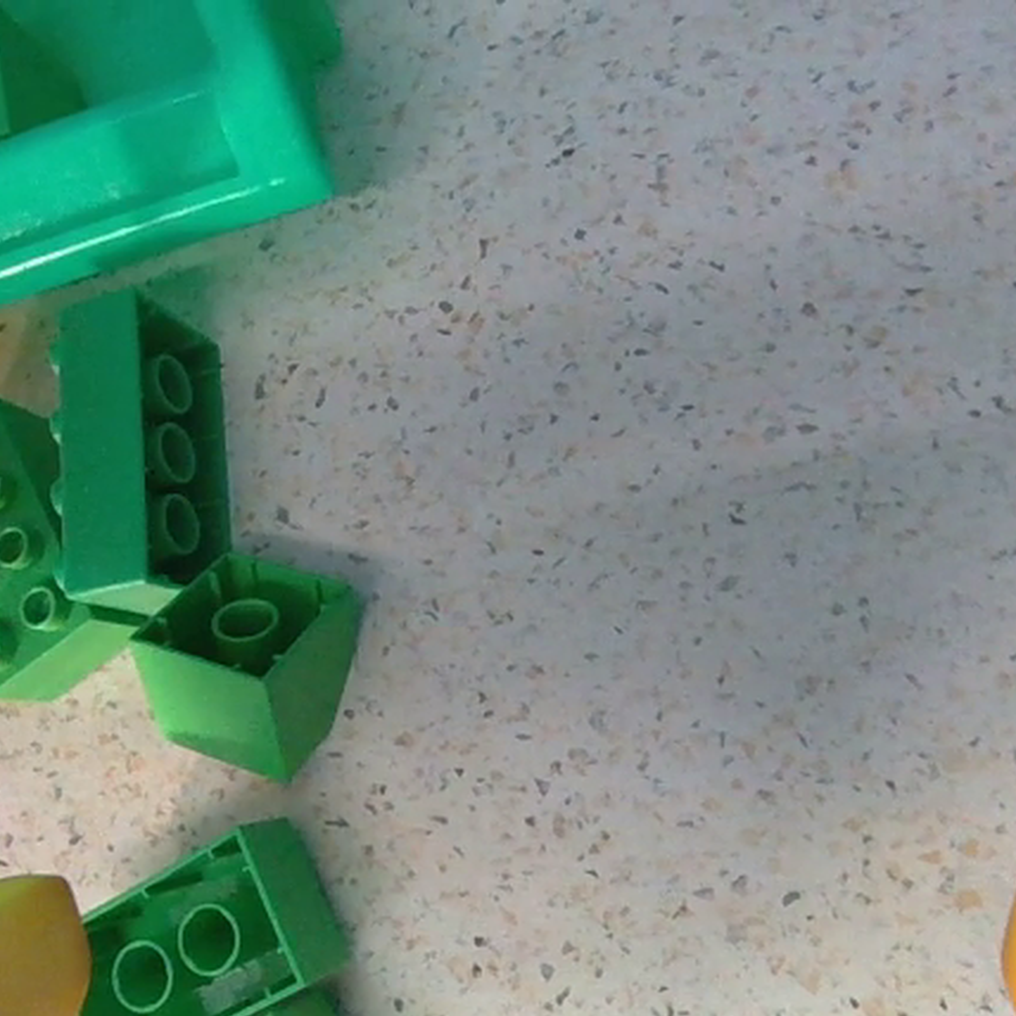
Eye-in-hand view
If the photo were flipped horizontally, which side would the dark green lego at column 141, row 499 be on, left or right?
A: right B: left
A
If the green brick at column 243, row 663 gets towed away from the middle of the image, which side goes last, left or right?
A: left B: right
B
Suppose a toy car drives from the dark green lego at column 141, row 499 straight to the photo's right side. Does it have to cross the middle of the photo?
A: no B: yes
B
